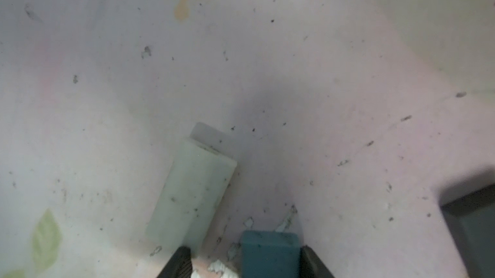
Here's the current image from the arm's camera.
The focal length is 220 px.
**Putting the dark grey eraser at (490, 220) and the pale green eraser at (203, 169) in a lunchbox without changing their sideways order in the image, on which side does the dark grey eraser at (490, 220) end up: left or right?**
Right

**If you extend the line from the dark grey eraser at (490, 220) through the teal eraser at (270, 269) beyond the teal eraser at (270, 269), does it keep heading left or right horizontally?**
Left

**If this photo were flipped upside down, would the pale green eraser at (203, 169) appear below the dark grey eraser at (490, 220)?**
Yes

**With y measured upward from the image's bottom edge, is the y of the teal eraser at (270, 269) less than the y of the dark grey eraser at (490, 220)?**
Yes

